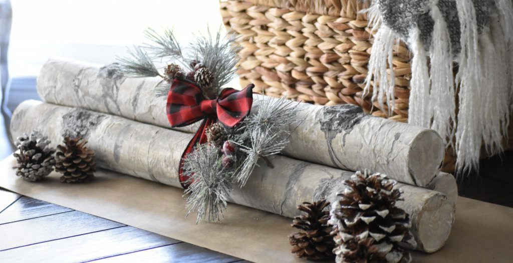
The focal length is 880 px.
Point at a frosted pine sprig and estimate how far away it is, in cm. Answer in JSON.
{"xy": [207, 182], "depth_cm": 105.6}
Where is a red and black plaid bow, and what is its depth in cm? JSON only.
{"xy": [206, 110], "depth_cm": 112.0}
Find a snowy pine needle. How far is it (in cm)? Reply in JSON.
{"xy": [265, 133], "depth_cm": 105.4}
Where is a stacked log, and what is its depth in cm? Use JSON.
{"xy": [257, 192], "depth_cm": 109.0}
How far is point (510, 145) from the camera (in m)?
1.307
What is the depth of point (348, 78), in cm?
123.3
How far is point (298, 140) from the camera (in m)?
1.081
